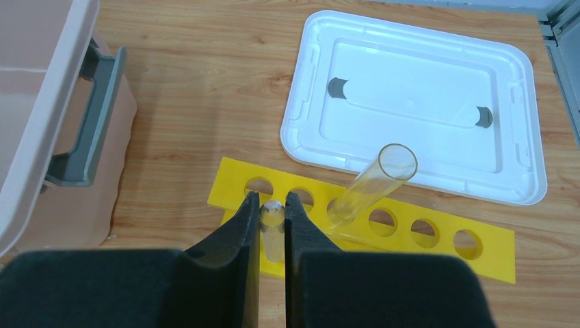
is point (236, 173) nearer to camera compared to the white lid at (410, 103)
yes
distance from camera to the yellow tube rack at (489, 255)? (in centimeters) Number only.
21.1
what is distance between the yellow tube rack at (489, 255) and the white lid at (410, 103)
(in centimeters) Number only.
20.3
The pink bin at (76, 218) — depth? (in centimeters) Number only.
22.4
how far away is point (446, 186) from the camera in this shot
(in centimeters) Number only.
31.8
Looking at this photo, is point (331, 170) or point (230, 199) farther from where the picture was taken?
point (331, 170)
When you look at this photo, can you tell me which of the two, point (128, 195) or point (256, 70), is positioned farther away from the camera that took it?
point (256, 70)
